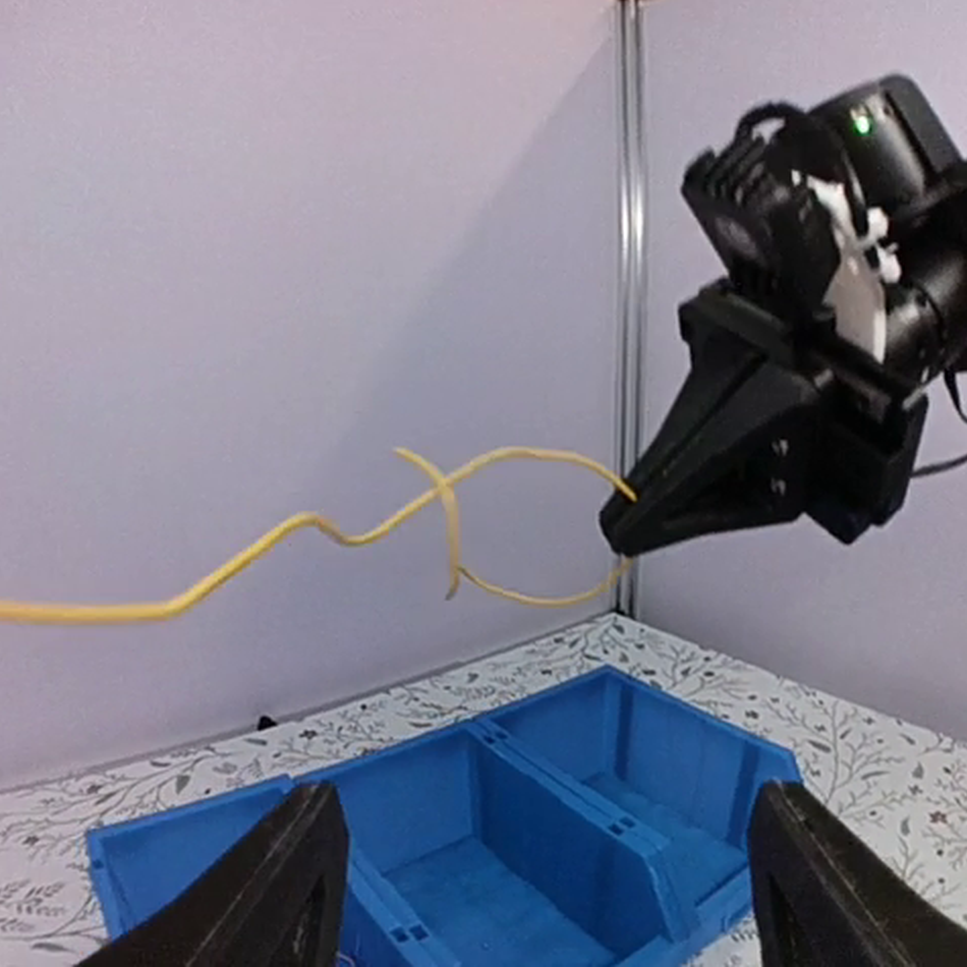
sideways move to the blue plastic three-compartment bin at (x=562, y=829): 1.0cm to the right
gripper approach distance the blue plastic three-compartment bin: 21.9cm
Cam-frame fingertip up/down to face the blue plastic three-compartment bin: down
